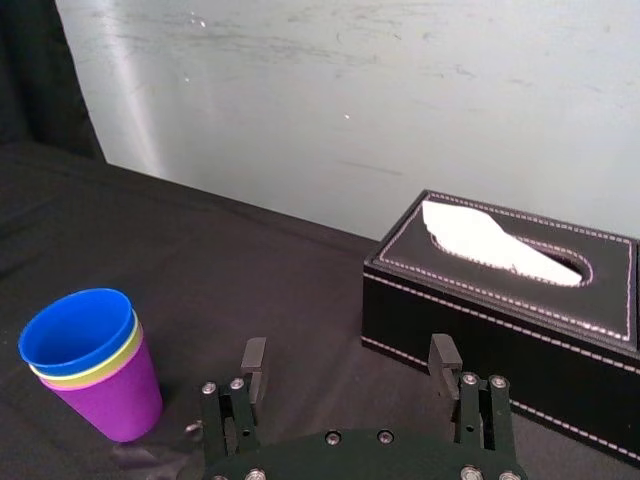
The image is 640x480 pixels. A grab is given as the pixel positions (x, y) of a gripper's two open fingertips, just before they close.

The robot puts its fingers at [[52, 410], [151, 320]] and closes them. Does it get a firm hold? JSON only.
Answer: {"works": true}

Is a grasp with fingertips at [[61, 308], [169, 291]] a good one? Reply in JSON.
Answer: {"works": false, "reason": "misses"}

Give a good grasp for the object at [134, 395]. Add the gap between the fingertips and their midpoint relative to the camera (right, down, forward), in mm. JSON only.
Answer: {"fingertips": [[25, 396], [157, 319]], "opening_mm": 85, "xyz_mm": [-150, 72, 259]}

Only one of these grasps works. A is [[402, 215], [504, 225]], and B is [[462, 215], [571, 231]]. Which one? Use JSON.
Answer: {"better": "A", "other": "slips"}

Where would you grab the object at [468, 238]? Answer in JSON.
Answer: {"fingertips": [[405, 238], [506, 225]]}

